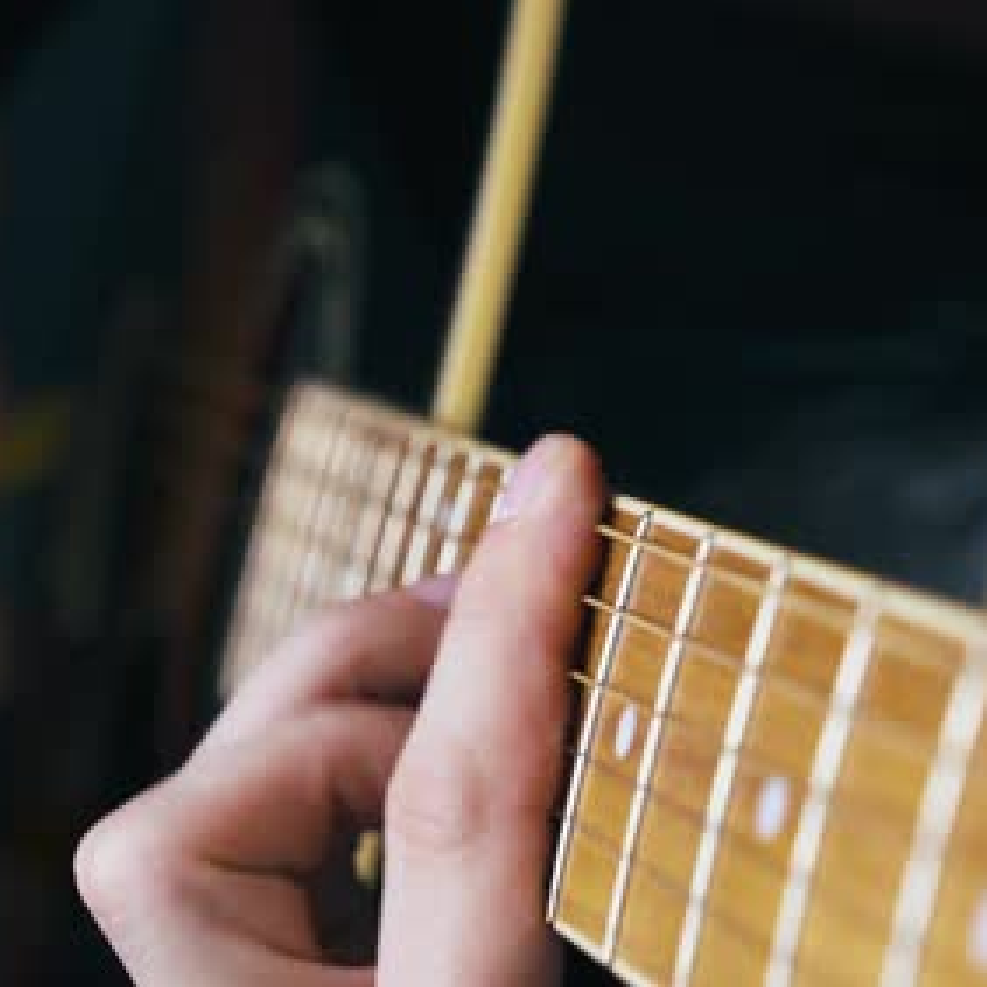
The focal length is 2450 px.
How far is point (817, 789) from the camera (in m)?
0.252
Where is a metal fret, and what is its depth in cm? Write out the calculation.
Position in the image: (659, 726)
Opposite edges: (607, 946), (705, 537)
Apparent size = √((705 - 607)² + (946 - 537)²) = 421 px
Actual size ≈ 4.7 cm
Depth = focal length × actual size / apparent size = 2450 × 4.7 / 421 = 27.4 cm
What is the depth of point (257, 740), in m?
0.323
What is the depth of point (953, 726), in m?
0.236
